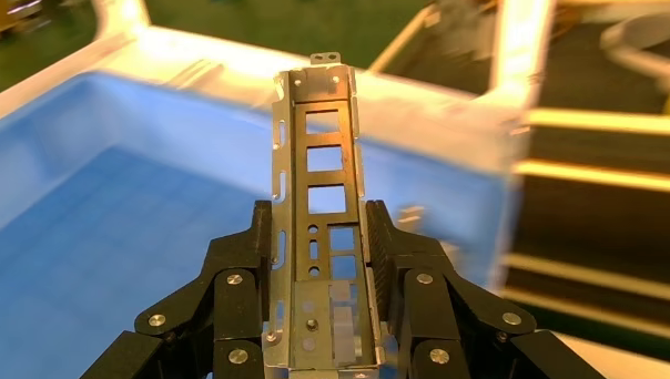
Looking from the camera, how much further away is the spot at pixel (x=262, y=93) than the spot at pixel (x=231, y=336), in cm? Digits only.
47.3
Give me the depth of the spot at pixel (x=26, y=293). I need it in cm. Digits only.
31.9
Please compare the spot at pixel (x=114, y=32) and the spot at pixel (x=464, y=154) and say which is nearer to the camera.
spot at pixel (x=464, y=154)
